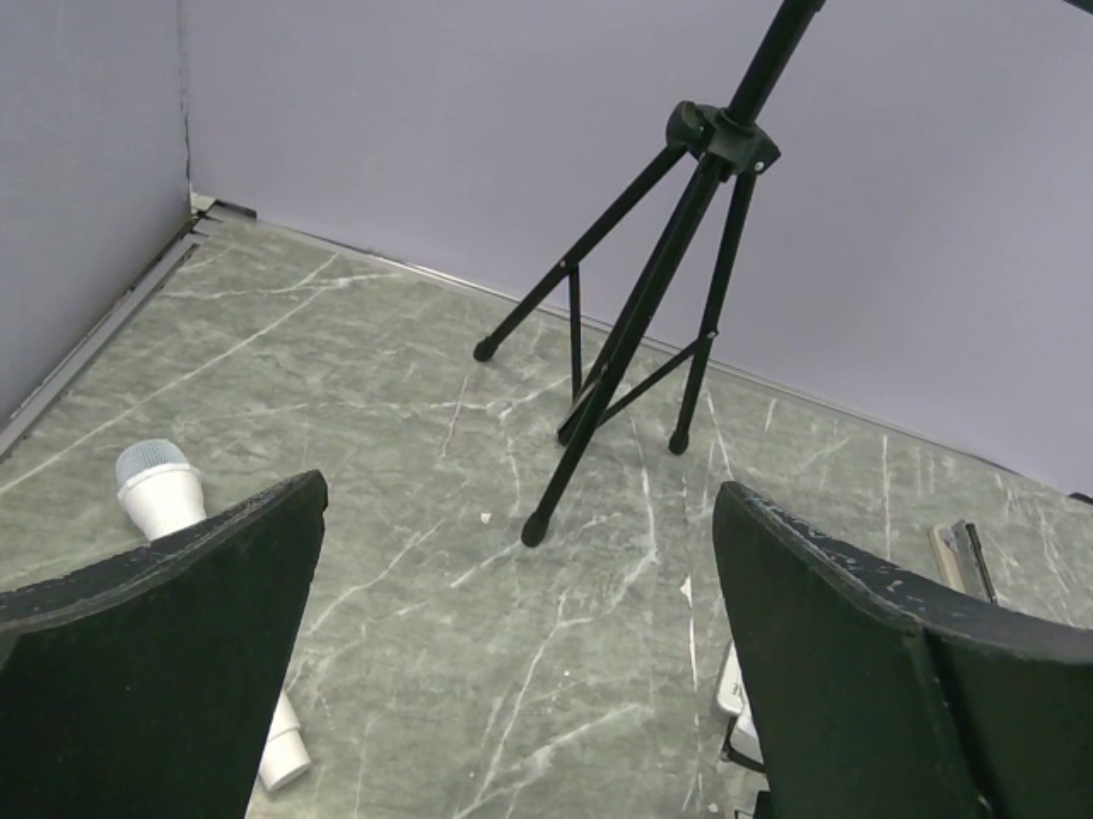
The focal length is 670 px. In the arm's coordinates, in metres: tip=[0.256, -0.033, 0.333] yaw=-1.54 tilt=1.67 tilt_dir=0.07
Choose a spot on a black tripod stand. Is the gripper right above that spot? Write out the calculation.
Black tripod stand: at (723, 137)
Spot straight below the gripper: below the image
Error right in the image ≈ 0.113 m
Error up in the image ≈ 0.300 m
Image right, in the arm's axes = (cos(yaw), sin(yaw)) = (cos(-1.54), sin(-1.54)) = (0.031, -1.000)
Image up, in the arm's axes = (-sin(yaw), cos(yaw)) = (1.000, 0.031)
Move = error right × image right + error up × image up = 0.113 × (0.031, -1.000) + 0.300 × (1.000, 0.031) = (0.304, -0.104) m
Goal = tip + move = (0.256, -0.033) + (0.304, -0.104) = (0.560, -0.137) m
Length of the move = √(0.304² + (-0.104)²) = 0.321 m
Lined up (within 0.02 m)? 0.321 ≥ 0.02, so no
